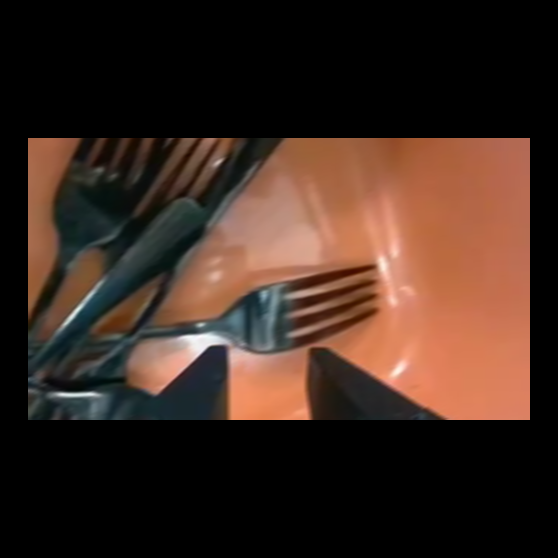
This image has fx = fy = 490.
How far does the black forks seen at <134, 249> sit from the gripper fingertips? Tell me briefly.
About 78 mm from the black forks seen at <134, 249>.

